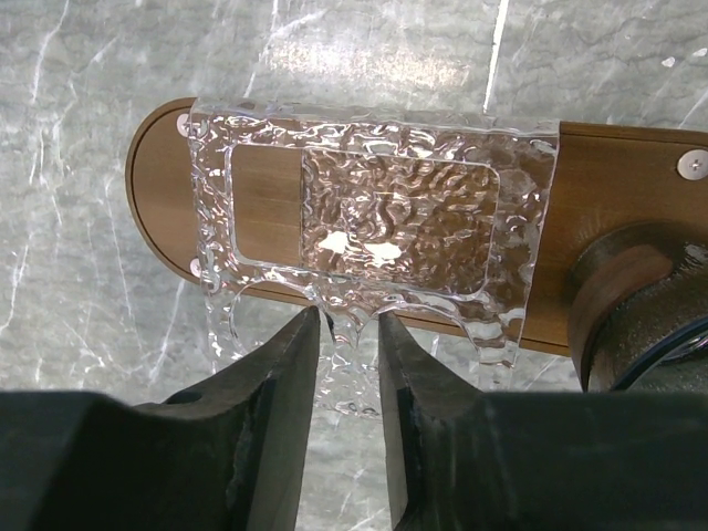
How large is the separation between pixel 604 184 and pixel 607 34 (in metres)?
0.064

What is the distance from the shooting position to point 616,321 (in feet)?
0.371

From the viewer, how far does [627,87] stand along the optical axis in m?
0.182

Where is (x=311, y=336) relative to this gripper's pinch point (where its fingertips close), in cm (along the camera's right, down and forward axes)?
(-1.0, 0.4, -1.9)

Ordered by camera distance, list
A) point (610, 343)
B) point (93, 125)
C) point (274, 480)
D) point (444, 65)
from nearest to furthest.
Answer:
point (274, 480) < point (610, 343) < point (444, 65) < point (93, 125)

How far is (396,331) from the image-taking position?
12.2cm

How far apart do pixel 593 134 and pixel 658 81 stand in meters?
0.044

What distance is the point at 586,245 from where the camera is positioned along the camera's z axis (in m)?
0.182

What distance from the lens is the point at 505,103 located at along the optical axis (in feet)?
0.649

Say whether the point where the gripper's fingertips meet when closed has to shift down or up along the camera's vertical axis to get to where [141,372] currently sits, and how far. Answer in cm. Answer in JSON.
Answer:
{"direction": "down", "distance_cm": 6.3}

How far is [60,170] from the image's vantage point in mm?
286

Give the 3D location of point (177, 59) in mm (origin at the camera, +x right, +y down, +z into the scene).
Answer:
(-101, -112, 237)

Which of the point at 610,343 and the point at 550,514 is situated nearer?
the point at 550,514

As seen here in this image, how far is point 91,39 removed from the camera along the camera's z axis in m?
0.249

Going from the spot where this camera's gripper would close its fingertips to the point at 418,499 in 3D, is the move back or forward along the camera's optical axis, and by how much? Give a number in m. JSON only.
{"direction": "back", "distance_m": 0.086}

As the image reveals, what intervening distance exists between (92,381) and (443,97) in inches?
13.17

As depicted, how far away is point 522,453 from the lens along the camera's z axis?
3.1cm

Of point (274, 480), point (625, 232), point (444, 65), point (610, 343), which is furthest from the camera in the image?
point (444, 65)

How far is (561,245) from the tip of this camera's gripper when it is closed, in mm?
99

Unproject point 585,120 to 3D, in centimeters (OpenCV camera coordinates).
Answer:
(9.9, -6.3, 19.0)

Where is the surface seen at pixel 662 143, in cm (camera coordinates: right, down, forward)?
(11.3, -4.5, 16.2)

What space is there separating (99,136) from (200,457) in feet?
0.919

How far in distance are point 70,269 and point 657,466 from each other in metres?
0.364

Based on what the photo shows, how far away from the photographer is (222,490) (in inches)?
2.36

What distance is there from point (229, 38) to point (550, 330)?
0.707 feet

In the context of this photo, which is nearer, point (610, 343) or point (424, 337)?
point (610, 343)

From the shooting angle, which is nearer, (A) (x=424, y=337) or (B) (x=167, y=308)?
(A) (x=424, y=337)
